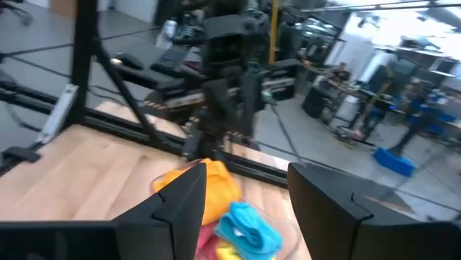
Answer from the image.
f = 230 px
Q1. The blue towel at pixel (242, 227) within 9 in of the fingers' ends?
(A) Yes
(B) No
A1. B

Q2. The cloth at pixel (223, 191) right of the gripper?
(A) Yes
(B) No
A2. B

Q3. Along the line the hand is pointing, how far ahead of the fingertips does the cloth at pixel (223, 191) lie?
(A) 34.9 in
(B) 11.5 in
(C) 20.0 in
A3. B

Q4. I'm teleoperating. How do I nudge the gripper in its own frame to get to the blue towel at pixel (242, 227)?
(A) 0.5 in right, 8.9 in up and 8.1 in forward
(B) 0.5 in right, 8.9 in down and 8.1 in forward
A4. B

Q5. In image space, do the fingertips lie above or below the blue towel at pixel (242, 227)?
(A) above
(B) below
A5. A

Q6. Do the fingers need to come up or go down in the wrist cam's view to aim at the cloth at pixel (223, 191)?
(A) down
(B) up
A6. A

